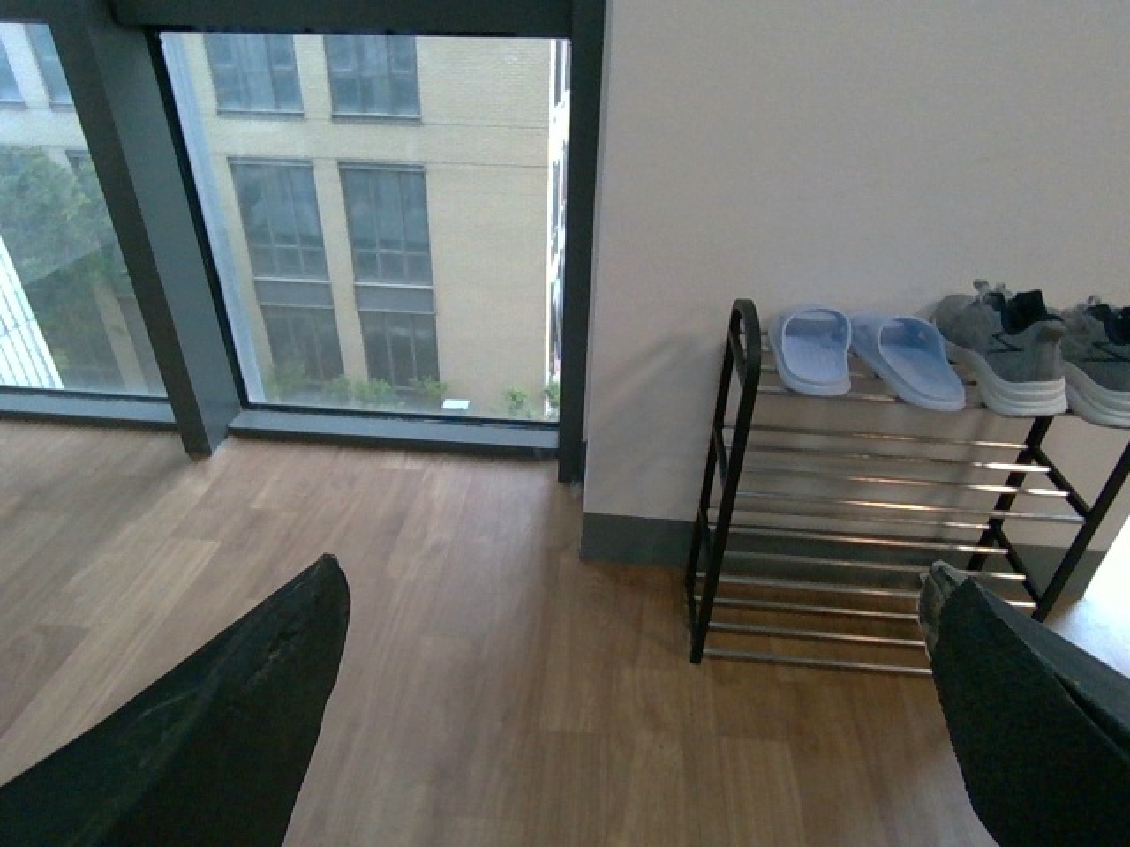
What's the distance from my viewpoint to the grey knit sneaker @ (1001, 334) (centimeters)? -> 78.7
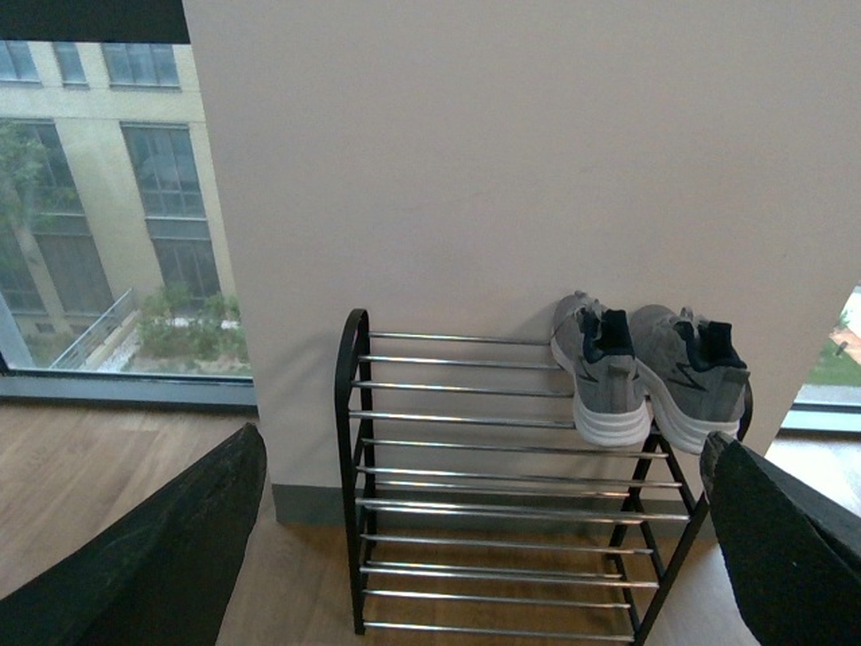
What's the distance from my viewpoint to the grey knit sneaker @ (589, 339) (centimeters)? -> 61.5
